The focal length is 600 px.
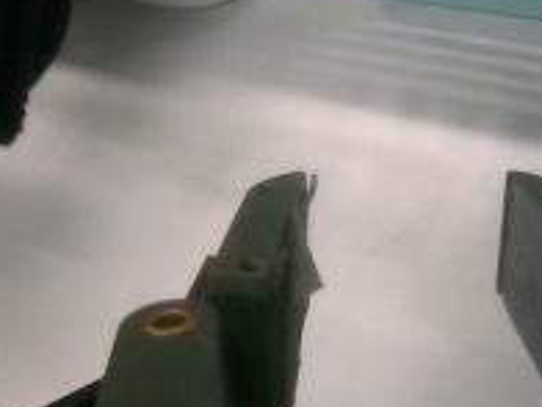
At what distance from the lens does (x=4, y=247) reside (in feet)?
0.666

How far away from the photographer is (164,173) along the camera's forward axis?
185 millimetres

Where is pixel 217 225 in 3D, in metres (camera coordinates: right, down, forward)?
(-0.014, 0.006, 0.169)

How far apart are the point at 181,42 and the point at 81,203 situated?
0.060 meters

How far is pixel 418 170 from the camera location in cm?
14.7

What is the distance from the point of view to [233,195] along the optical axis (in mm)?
170

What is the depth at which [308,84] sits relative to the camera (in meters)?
0.172

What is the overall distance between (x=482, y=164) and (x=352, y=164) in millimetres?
34

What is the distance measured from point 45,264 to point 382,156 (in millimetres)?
108

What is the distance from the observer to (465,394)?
12.4cm

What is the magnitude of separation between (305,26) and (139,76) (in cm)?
6.0

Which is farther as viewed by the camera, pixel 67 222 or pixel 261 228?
pixel 67 222

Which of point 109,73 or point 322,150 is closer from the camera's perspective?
point 322,150

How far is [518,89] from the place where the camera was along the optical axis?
0.142 meters

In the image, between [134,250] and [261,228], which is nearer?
[261,228]

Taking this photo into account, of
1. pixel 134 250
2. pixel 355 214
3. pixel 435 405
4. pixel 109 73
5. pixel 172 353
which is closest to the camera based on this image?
pixel 172 353

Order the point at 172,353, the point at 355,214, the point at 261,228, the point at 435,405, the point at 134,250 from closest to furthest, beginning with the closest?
the point at 172,353
the point at 261,228
the point at 435,405
the point at 355,214
the point at 134,250

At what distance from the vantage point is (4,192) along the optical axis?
21.3 centimetres

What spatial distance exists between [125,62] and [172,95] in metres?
0.027

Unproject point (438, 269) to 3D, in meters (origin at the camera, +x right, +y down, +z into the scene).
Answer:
(0.039, 0.015, 0.137)

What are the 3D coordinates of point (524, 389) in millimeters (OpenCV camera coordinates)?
(52, 38, 119)

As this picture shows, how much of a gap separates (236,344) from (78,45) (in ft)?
0.589

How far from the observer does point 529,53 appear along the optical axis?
14.4cm
